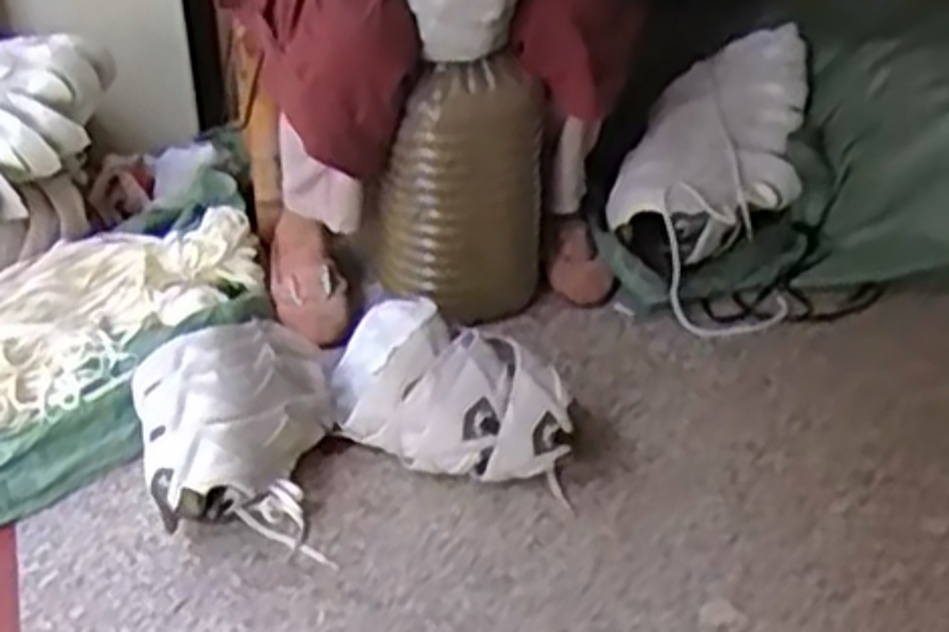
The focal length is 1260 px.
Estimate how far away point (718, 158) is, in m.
1.530
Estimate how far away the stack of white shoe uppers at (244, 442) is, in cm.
132.3
